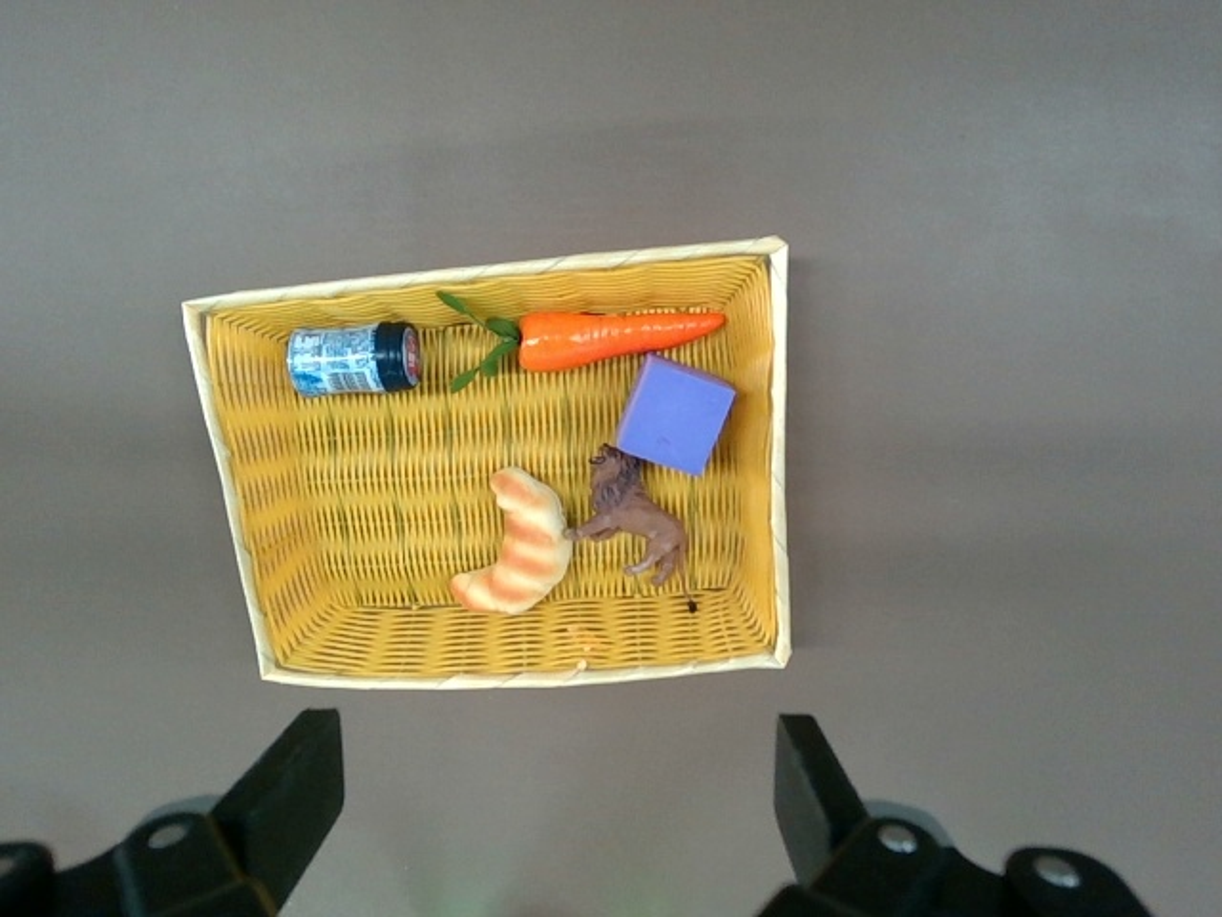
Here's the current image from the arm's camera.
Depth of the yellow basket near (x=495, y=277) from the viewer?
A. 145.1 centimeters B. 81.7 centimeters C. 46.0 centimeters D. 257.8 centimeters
C.
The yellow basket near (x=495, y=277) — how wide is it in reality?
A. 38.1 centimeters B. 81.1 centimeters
A.
